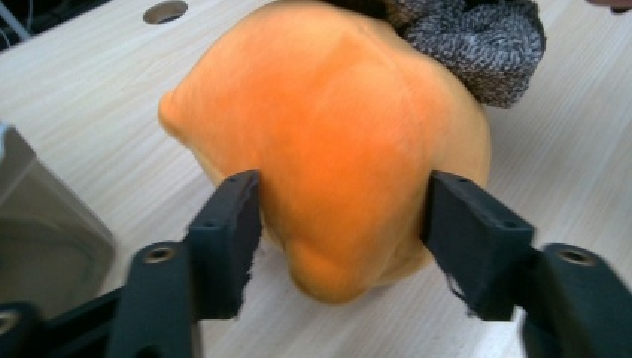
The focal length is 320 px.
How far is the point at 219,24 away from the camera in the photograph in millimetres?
328

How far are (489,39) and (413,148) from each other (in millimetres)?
74

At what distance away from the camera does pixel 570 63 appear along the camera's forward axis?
0.251 m

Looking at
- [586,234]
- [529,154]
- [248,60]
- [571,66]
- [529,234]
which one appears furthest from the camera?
[571,66]

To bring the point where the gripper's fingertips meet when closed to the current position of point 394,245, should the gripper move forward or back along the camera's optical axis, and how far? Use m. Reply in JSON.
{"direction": "back", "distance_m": 0.019}

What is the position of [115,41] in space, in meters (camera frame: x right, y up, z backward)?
(-0.205, 0.141, -0.328)

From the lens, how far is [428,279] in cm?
16.7

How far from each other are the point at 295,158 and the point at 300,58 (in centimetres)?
3.1

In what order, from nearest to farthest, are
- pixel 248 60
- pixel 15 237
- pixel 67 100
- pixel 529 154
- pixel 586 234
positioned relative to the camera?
pixel 248 60 → pixel 15 237 → pixel 586 234 → pixel 529 154 → pixel 67 100

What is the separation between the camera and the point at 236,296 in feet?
0.241

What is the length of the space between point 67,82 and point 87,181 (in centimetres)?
13.2

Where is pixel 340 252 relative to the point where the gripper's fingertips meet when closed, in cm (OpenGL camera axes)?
(-0.3, -1.3, 2.3)

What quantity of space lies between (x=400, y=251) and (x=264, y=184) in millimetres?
47

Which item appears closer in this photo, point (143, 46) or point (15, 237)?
point (15, 237)

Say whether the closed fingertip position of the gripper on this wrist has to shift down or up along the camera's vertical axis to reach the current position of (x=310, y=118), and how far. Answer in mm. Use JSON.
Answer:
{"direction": "up", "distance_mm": 25}

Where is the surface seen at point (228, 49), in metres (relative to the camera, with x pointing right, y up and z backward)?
(-0.030, 0.045, -0.111)

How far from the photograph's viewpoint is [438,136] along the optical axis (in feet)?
0.317

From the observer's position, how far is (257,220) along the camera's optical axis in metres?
0.096

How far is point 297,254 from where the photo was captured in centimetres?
9.5

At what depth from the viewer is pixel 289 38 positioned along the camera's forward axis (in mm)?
100

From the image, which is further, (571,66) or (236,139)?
(571,66)

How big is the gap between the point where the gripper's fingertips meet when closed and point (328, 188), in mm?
26

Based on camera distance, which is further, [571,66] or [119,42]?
[119,42]

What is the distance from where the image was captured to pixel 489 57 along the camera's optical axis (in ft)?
0.417

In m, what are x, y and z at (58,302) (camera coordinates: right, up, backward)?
(-0.125, -0.059, -0.155)

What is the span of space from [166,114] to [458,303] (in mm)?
164

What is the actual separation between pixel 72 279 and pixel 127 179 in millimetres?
77
